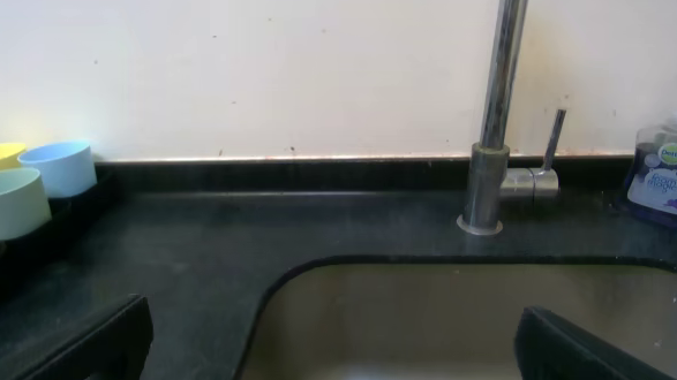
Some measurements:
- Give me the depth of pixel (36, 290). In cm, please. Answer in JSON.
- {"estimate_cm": 35.7}
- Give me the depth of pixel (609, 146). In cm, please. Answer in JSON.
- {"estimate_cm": 48.0}
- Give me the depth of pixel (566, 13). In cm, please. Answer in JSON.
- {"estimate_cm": 41.8}
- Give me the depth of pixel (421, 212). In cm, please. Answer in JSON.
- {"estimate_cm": 45.1}
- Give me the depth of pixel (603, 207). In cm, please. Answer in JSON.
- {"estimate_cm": 44.9}
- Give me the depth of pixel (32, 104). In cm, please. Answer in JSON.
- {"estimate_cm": 49.0}
